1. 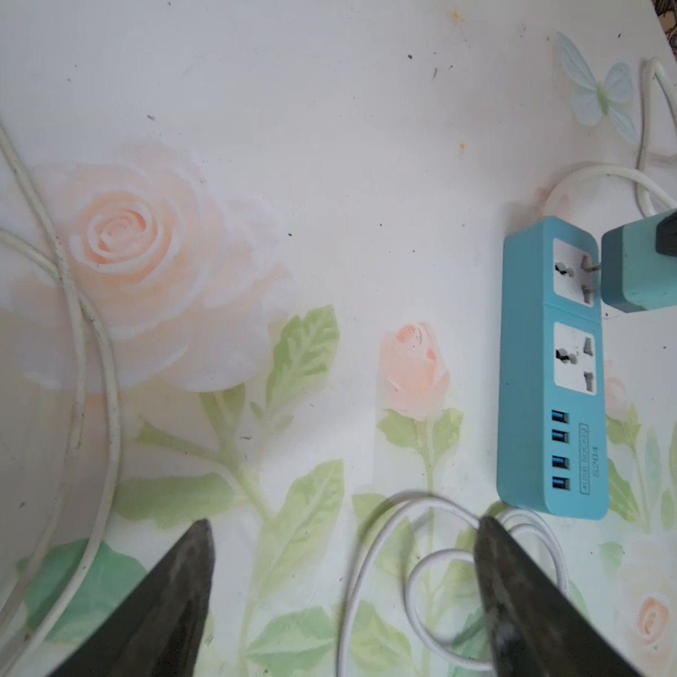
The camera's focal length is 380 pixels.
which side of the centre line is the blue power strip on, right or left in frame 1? Right
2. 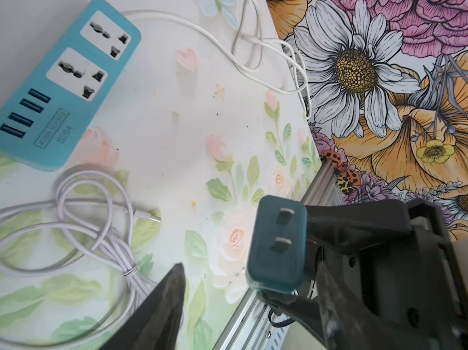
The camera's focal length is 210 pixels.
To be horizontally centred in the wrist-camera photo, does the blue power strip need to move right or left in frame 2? Right
